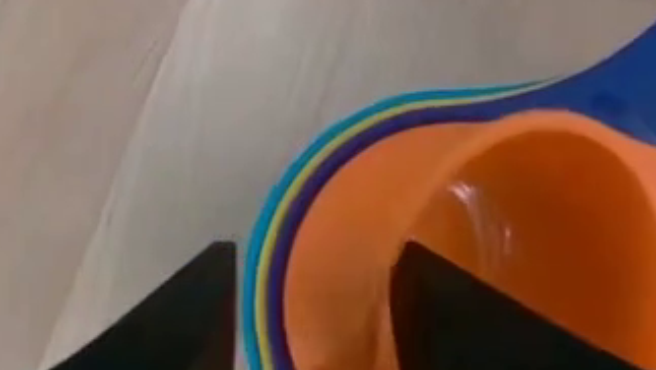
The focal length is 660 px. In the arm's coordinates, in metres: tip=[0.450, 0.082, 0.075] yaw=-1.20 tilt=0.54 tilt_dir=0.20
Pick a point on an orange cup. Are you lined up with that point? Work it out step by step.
Orange cup: at (549, 257)
Going straight down, the gripper lands at: (310, 265)
Gap right in the picture: about 0.052 m
Gap up in the picture: about 0.001 m
Picture right, in the arm's axes = (cos(yaw), sin(yaw)) = (cos(-1.20), sin(-1.20)) = (0.362, -0.932)
Picture up, in the arm's axes = (-sin(yaw), cos(yaw)) = (0.932, 0.362)
Move = gap right * picture right + gap up * picture up = 0.052 * (0.362, -0.932) + 0.001 * (0.932, 0.362) = (0.020, -0.048) m
New position = tip + move = (0.450, 0.082) + (0.020, -0.048) = (0.470, 0.034) m
Length of the move = sqrt(0.020^2 + (-0.048)^2) = 0.052 m
Lined up (within 0.02 m)? 0.052 >= 0.02, so no
